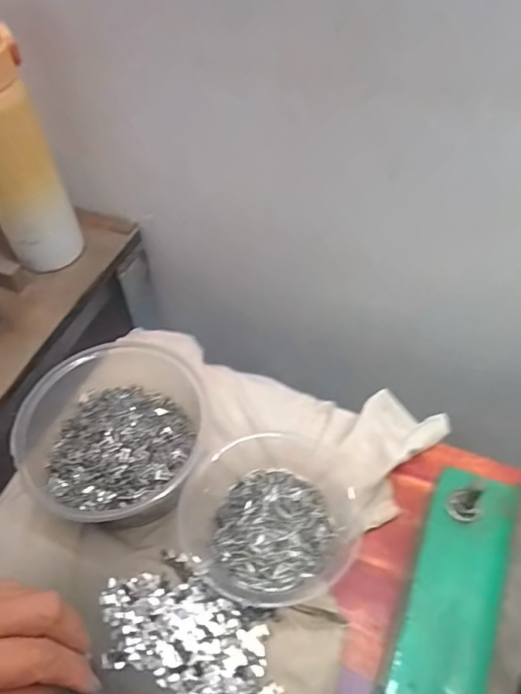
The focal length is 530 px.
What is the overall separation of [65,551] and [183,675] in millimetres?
123

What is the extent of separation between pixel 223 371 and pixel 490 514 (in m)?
0.252

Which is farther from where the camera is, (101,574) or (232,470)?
(232,470)

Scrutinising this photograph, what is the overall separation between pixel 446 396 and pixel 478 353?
65mm

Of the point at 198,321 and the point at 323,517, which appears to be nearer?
the point at 323,517

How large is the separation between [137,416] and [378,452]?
189 millimetres

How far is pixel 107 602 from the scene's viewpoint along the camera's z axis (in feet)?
1.153

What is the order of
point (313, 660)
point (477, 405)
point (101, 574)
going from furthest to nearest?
point (477, 405)
point (101, 574)
point (313, 660)

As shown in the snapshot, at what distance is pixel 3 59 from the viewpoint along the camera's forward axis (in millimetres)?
388

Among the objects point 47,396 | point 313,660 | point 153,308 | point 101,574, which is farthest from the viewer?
point 153,308

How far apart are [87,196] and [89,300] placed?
0.115 metres

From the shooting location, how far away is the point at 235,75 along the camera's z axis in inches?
17.88

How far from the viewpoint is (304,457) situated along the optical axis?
0.433 metres

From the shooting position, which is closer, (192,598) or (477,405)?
(192,598)

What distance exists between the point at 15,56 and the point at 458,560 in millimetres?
472

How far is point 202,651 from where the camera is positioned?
0.331 m

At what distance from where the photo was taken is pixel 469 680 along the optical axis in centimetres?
28.3

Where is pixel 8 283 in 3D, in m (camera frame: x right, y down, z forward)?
(-0.249, -0.063, 0.508)

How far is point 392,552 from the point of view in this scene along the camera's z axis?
1.285 feet

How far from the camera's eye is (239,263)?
2.015 feet

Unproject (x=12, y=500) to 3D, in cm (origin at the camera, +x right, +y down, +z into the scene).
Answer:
(-20.0, 12.4, 40.4)

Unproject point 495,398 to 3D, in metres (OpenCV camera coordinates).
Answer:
(0.247, 0.055, 0.570)

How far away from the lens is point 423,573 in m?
0.328
